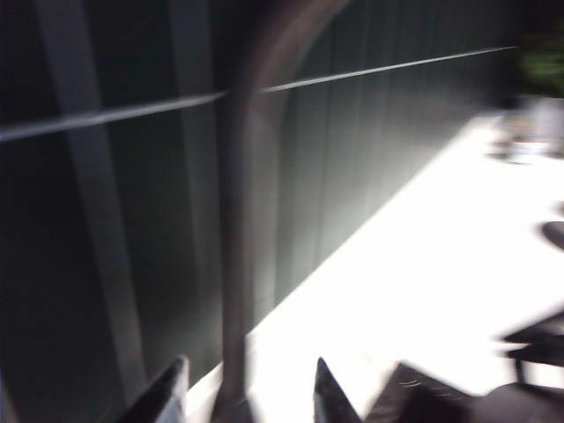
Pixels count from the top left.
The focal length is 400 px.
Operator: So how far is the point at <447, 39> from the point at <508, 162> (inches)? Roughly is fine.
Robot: 26 inches
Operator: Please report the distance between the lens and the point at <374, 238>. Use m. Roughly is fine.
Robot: 0.71 metres
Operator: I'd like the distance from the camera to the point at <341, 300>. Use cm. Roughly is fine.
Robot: 55 centimetres
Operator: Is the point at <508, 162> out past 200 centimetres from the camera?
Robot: no
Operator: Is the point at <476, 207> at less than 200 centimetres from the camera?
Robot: yes
